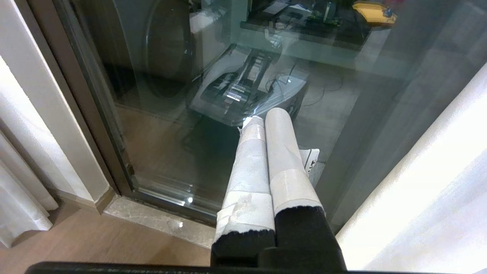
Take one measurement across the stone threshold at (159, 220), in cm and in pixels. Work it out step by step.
Real size ≈ 7.2 cm
Edge pixels: (157, 229), (163, 211)
Size in the image = √((163 - 157)² + (229 - 211)²) = 19 px
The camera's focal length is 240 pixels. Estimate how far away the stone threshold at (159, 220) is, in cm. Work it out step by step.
Depth = focal length · real size / size in the image = 240 · 7.2 / 19 = 90.9 cm
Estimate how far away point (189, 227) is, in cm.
95.0
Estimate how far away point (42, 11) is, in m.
0.551
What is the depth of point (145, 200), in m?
1.017
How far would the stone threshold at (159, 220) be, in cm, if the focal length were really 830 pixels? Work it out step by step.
Depth = focal length · real size / size in the image = 830 · 7.2 / 19 = 314.5 cm
